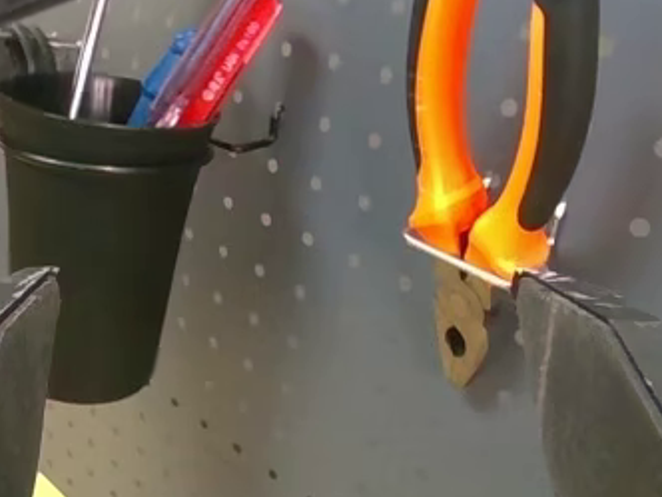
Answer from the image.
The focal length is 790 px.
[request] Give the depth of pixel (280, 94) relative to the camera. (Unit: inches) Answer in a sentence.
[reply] The distance between the lens and pixel (280, 94) is 12.9 inches.
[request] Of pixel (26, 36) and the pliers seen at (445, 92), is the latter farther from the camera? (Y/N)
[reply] N.
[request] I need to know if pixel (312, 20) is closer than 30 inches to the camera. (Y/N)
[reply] Y.
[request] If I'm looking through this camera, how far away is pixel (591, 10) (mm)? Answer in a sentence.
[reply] Pixel (591, 10) is at a depth of 196 millimeters.
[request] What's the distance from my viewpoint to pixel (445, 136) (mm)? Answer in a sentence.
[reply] In this image, the depth of pixel (445, 136) is roughly 244 millimeters.
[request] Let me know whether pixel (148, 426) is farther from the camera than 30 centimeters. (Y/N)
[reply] Y.
